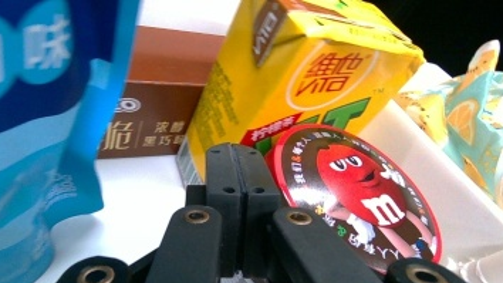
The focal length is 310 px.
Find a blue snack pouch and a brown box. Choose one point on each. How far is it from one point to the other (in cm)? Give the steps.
Blue snack pouch: pixel (19, 61), depth: about 5.6 cm
Brown box: pixel (174, 53), depth: about 15.8 cm
Gap in the image plane: about 4.4 cm
Depth gap = 15.8 - 5.6 = 10.2 cm
Total distance = sqrt(gap in the image plane^2 + depth gap^2) = sqrt(4.4^2 + 10.2^2) = 11.1 cm
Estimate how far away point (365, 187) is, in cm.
9.4
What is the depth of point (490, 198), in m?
0.129
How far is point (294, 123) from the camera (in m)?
0.125
